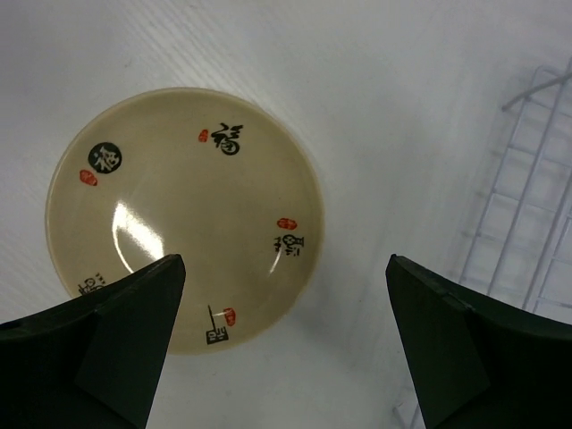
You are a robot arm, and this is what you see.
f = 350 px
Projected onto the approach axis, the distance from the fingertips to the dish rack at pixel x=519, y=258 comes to six centimetres.
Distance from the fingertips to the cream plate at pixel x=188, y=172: nine centimetres.
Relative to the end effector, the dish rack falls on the right.
